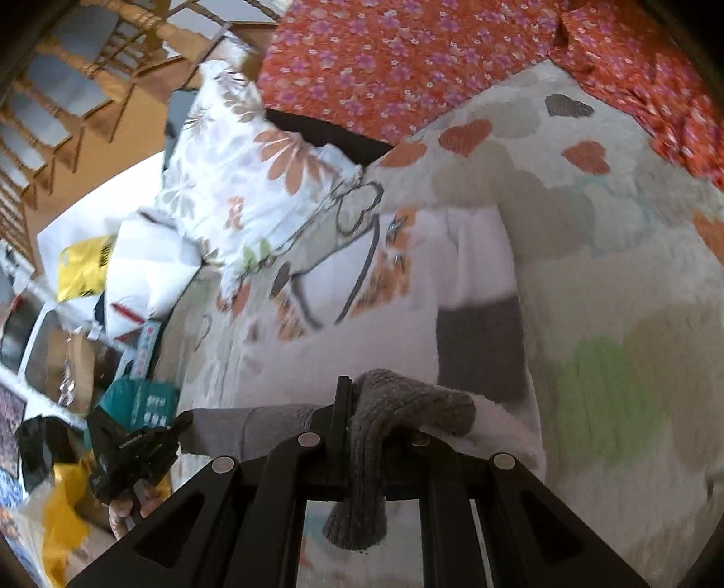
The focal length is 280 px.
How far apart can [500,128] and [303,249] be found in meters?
0.38

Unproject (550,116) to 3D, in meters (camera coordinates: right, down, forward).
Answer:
(0.253, -0.256, 0.230)

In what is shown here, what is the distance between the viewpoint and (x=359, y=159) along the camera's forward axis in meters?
0.49

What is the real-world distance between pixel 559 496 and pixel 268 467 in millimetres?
182

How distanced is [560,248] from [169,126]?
0.83 metres

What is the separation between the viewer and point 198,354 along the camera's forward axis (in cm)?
63.6

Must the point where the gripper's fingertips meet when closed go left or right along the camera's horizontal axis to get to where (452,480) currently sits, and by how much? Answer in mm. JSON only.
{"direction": "right", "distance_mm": 24}

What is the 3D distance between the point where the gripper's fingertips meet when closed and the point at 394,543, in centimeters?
16.2

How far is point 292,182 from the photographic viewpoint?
457mm

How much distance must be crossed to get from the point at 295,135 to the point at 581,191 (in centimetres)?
46.3

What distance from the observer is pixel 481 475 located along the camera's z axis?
0.218 feet

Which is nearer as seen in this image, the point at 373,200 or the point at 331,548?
the point at 331,548

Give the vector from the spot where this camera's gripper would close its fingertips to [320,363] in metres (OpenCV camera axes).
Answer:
(-0.045, 0.024, 0.190)

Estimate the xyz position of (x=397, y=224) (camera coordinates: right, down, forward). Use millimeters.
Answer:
(48, -107, 329)

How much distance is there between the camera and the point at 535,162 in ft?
0.77

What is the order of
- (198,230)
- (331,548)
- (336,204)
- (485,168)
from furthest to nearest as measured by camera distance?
(198,230) → (336,204) → (485,168) → (331,548)

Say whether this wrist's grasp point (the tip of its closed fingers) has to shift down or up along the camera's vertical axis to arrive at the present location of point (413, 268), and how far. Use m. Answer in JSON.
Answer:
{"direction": "up", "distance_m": 0.080}

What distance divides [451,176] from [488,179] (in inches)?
2.14

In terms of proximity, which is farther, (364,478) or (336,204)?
(336,204)

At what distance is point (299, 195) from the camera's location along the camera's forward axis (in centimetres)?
47.4

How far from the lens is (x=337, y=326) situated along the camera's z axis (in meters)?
0.33

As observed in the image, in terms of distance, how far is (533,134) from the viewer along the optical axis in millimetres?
243

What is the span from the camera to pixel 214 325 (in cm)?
64.3

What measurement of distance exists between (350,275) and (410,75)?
0.38 metres

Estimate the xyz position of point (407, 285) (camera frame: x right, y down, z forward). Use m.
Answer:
(0.050, -0.026, 0.277)

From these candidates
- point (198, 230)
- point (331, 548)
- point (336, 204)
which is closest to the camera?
point (331, 548)

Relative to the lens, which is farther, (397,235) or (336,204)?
(336,204)
